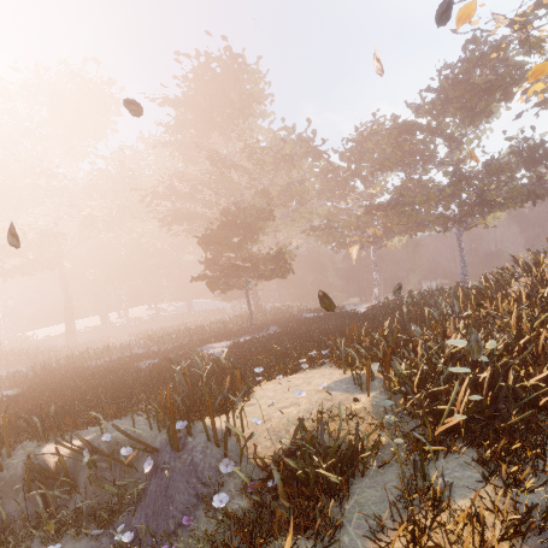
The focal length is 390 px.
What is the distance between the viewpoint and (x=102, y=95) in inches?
2155

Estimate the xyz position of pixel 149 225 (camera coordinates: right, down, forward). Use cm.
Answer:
(-1869, -697, 6068)

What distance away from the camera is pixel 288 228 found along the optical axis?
46.5m

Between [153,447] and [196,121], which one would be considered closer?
[153,447]

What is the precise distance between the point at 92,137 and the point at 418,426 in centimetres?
6008

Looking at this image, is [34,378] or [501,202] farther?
[501,202]

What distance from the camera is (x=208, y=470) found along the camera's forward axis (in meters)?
6.38

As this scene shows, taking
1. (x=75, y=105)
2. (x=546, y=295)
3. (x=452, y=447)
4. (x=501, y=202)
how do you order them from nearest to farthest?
1. (x=452, y=447)
2. (x=546, y=295)
3. (x=501, y=202)
4. (x=75, y=105)

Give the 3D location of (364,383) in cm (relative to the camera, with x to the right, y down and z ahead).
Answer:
(221, 269, 907)

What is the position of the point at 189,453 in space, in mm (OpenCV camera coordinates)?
(-1555, 3347, 6921)

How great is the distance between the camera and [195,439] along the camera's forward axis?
7494 mm

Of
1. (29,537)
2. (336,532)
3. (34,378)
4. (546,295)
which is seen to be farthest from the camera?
(34,378)

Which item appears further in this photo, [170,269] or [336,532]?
[170,269]

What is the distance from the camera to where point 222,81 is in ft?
131

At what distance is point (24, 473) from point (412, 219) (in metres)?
34.3

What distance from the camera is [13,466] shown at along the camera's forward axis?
327 inches

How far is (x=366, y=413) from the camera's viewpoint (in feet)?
24.8

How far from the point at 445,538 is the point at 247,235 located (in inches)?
895

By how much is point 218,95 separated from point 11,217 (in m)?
27.9

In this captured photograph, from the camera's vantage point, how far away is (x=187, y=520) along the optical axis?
538 centimetres

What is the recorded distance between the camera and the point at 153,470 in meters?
7.19

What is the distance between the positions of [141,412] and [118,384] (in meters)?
4.40

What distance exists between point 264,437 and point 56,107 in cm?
5525
